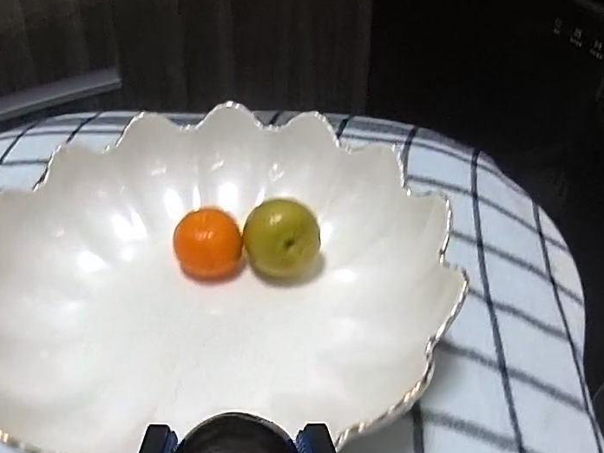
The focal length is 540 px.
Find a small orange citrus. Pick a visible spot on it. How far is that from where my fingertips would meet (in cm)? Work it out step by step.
Where the fingertips would meet: pixel (239, 443), depth ≈ 12.9 cm
Small orange citrus: pixel (208, 241), depth ≈ 32.1 cm
Ahead = object depth - fingertip depth = 32.1 - 12.9 = 19.2 cm
Right of the fingertips ≈ -1.7 cm
Down from the fingertips ≈ -6.9 cm
Total distance = sqrt(ahead^2 + right^2 + down^2) = sqrt(19.2^2 + (-1.7)^2 + (-6.9)^2) = 20.5 cm
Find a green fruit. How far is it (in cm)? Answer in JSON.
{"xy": [281, 237], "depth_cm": 31.1}
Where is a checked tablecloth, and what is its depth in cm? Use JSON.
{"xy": [504, 357], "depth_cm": 28.5}
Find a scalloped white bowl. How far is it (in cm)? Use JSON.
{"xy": [436, 227], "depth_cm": 27.8}
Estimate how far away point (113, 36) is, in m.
0.686
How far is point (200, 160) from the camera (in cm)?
37.5
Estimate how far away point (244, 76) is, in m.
0.803
